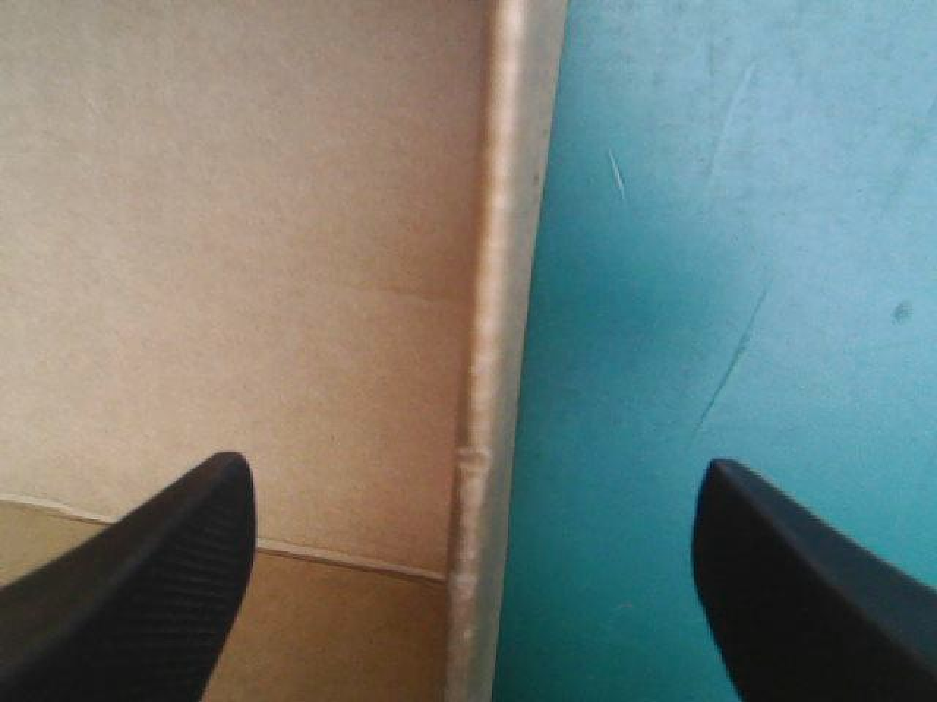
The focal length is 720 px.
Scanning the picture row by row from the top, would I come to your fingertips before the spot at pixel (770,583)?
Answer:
Yes.
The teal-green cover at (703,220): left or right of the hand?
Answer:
My answer: right.
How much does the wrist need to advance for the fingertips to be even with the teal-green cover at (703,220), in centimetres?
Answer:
Estimated 6.9 centimetres.
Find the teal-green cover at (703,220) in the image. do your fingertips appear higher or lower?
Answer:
In the image, the fingertips appear lower than the teal-green cover at (703,220).
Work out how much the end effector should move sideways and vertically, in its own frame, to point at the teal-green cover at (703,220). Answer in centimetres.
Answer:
It's 5.6 centimetres to the right and 3.3 centimetres up in the gripper's frame.
